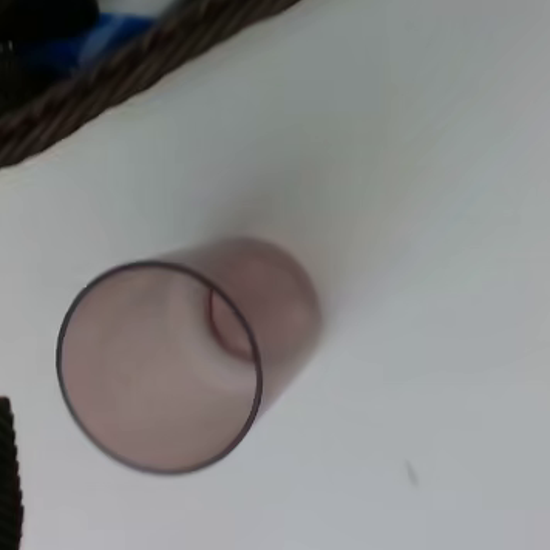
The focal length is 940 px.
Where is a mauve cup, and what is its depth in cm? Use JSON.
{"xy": [183, 343], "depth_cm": 38.3}
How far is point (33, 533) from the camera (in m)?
0.432
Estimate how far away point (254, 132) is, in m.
0.384
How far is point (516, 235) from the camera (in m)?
0.359
